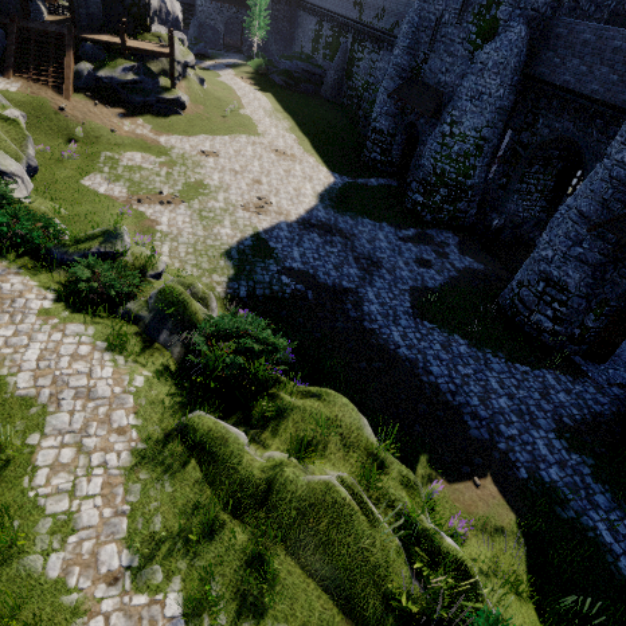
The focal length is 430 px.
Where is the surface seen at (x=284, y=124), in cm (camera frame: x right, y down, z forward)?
(-237, -1582, 3722)

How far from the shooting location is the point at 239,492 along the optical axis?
305 inches

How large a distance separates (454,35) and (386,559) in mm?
27860

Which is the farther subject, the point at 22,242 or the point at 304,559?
the point at 22,242

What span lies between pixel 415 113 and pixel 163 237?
19.6m

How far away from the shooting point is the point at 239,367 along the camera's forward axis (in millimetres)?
10437

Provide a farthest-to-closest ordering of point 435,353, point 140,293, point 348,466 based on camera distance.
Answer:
point 435,353 → point 140,293 → point 348,466

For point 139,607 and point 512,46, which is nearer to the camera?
point 139,607

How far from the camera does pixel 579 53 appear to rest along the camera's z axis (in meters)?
20.6

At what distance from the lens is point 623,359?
721 inches

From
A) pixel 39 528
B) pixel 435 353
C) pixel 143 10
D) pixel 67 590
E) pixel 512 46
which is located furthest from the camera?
pixel 143 10

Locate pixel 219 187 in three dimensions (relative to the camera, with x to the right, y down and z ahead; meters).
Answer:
(-5.06, -6.80, 24.05)

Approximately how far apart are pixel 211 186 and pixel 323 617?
21.7 metres

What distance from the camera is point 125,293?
12117 mm

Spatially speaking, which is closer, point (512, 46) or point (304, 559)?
point (304, 559)

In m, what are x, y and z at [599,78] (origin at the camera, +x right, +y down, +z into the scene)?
(13.01, -10.56, 19.61)

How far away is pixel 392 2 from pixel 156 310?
38.1 m

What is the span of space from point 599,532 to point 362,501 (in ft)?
27.1

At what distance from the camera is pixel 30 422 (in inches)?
328

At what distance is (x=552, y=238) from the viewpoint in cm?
1743

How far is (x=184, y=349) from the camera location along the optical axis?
11329 millimetres

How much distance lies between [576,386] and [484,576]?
33.5ft

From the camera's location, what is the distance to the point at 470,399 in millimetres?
14459
